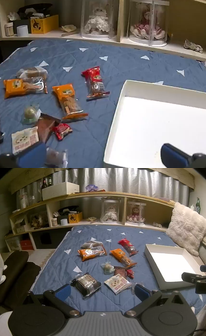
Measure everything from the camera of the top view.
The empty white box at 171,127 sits 39.6 cm from the camera.
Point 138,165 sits 30.7 cm from the camera.
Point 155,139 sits 36.5 cm from the camera.
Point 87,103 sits 46.9 cm from the camera.
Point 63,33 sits 92.5 cm from the camera.
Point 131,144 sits 35.3 cm from the camera.
